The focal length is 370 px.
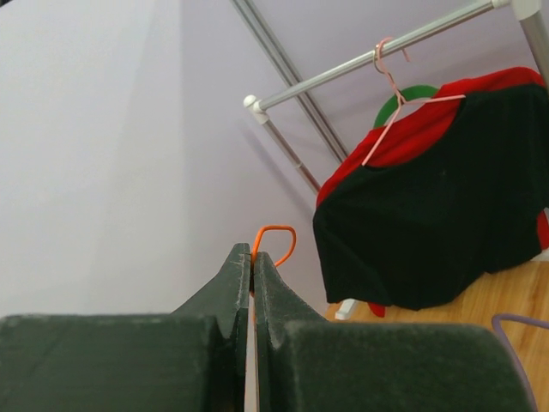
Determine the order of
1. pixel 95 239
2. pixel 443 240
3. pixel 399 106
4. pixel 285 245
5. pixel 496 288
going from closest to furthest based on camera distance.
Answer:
1. pixel 399 106
2. pixel 95 239
3. pixel 443 240
4. pixel 496 288
5. pixel 285 245

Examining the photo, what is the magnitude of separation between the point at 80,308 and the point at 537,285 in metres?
0.84

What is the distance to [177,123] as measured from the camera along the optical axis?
0.74m

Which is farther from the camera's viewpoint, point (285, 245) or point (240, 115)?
point (285, 245)

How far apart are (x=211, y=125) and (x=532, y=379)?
2.433 feet

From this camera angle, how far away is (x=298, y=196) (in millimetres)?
948

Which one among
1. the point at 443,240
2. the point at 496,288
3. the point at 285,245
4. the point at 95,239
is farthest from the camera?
the point at 285,245

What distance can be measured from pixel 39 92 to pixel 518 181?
0.82 metres

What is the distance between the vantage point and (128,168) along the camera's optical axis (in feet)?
2.21

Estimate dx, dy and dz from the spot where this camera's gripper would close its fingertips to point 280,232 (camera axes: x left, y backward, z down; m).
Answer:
(-0.023, -0.760, 0.044)

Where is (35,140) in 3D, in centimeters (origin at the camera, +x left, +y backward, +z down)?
(38.7, -57.5, -10.6)

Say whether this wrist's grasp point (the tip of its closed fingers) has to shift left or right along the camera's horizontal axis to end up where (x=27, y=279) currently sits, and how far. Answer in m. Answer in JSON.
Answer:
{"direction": "left", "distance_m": 0.383}

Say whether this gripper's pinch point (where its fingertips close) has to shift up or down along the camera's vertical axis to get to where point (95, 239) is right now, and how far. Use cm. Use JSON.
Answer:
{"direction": "down", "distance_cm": 3.9}

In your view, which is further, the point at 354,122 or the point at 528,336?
the point at 354,122

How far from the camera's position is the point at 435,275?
0.75m

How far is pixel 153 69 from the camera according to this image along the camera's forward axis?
0.71 m

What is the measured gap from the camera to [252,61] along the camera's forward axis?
865mm

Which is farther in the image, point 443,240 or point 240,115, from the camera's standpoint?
point 240,115

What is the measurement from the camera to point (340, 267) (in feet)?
2.22

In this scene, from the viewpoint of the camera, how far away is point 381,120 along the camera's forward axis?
615 mm

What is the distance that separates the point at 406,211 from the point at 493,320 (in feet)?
0.97

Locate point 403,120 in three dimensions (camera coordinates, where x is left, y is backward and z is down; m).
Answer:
(-0.208, -0.611, -0.138)

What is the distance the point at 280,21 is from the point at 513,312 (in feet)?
2.52

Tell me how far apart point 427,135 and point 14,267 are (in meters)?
0.70

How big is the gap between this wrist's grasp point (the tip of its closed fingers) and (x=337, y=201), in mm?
495

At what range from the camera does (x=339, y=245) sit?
0.66 m

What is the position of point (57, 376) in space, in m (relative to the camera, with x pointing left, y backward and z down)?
(0.018, -0.030, 0.014)
